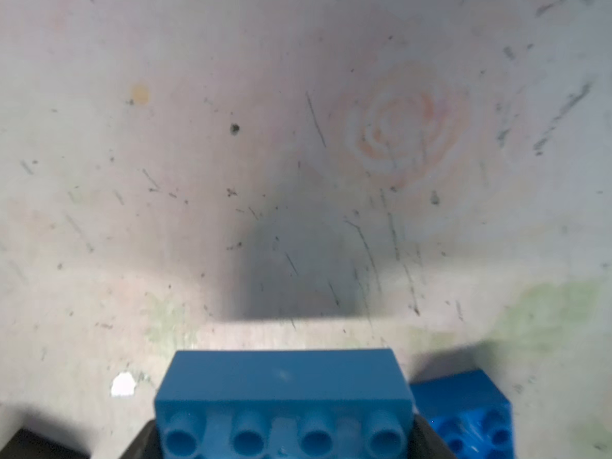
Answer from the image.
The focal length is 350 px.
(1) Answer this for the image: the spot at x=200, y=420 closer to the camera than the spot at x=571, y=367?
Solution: Yes
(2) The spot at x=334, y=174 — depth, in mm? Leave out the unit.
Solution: 127
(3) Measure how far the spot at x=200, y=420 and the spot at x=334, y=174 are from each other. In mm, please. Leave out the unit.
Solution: 85
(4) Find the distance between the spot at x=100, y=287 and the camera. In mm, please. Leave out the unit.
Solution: 129
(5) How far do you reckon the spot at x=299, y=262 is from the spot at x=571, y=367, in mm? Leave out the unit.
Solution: 120
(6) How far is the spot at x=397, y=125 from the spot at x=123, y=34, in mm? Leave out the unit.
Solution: 97
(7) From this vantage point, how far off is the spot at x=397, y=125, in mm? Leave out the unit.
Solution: 126
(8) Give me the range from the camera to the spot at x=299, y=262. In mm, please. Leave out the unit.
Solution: 134
